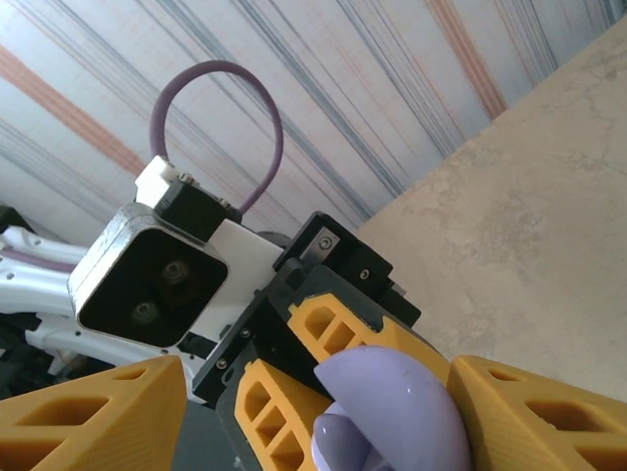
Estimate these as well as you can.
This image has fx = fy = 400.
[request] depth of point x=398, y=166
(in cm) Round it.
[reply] 73 cm, roughly.
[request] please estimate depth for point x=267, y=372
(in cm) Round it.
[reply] About 14 cm from the camera.
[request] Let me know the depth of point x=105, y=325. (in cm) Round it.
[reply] 13 cm.
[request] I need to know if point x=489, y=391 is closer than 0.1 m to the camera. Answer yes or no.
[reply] yes
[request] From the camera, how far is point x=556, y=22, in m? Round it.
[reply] Looks like 0.64 m.
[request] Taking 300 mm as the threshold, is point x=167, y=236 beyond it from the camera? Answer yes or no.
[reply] no
